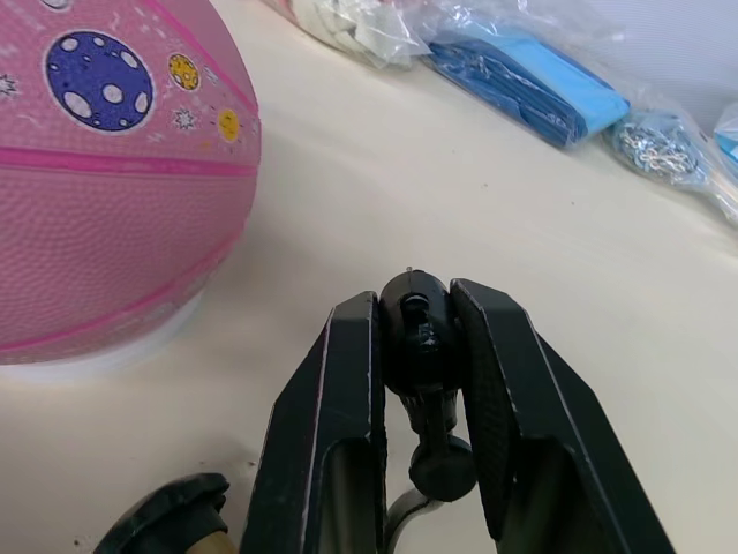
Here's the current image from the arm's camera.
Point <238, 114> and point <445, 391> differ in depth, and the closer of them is point <445, 391>.
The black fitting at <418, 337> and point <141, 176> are 8.2 centimeters apart.
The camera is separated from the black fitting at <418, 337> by 8.2 centimeters.
